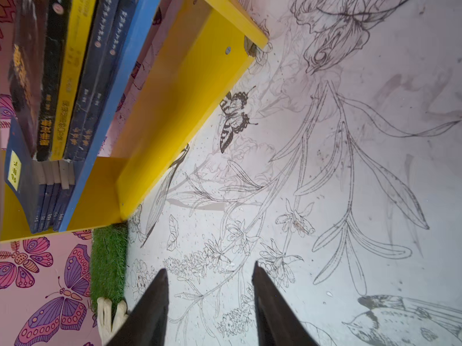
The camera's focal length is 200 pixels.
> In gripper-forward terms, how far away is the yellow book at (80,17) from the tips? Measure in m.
0.119 m
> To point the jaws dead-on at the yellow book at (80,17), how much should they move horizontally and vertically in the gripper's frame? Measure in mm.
left by 95 mm; up by 117 mm
